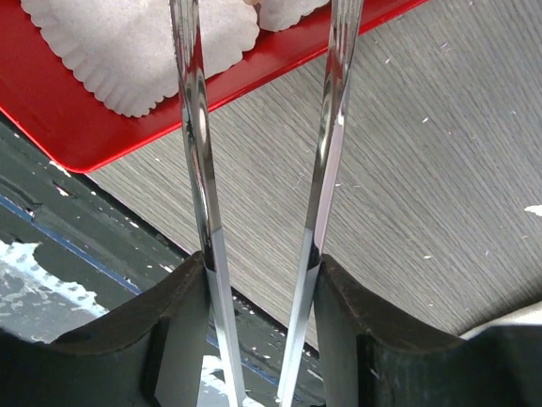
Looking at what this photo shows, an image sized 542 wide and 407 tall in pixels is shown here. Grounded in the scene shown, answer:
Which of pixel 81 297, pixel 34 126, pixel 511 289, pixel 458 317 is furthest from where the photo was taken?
pixel 81 297

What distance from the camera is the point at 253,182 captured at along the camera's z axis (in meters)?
0.228

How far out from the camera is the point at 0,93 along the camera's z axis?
0.140 metres

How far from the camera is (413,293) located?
272 mm

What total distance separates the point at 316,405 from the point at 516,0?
377mm

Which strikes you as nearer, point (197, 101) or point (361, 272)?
point (197, 101)

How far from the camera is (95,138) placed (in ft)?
0.543

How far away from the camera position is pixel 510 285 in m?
0.253

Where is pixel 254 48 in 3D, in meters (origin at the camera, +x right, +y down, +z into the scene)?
(-0.007, -0.060, 0.157)

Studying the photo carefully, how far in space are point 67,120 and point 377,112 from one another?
0.134 metres

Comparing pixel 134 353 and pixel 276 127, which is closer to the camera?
pixel 134 353

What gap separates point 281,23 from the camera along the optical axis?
160 mm

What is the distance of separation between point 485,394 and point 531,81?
176 mm

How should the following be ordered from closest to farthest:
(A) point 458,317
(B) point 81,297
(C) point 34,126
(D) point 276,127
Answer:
(C) point 34,126 < (D) point 276,127 < (A) point 458,317 < (B) point 81,297

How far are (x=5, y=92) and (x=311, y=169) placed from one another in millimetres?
139

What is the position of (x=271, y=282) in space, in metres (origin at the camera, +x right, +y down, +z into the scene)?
(0.000, 0.056, 0.286)

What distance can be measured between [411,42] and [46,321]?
374 millimetres

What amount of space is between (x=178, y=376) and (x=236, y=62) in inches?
4.59

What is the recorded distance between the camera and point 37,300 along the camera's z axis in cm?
34.4

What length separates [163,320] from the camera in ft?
0.270

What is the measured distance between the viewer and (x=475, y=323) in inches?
11.18

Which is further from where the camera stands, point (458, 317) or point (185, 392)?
point (458, 317)

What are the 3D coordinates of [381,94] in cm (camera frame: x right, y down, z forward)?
(5.0, -4.9, 18.4)
